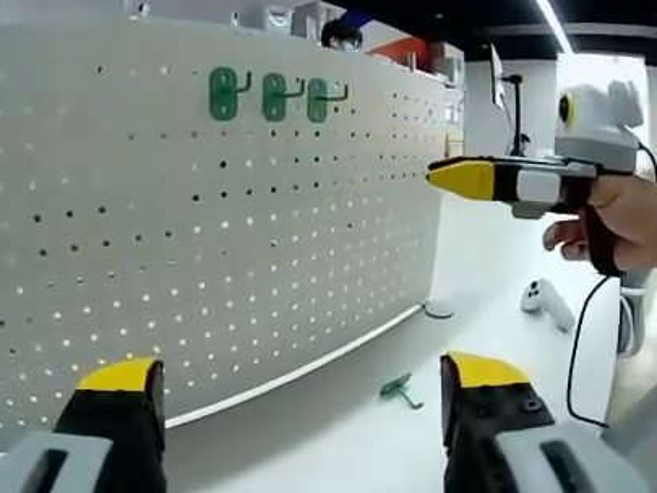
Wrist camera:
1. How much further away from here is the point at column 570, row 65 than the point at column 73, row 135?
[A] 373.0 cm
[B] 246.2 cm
A
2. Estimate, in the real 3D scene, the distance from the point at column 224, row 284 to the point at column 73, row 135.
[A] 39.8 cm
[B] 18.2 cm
B
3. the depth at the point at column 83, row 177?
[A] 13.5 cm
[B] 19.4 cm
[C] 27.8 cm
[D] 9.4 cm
B
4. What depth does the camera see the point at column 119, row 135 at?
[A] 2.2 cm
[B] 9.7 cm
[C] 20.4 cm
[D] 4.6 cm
C
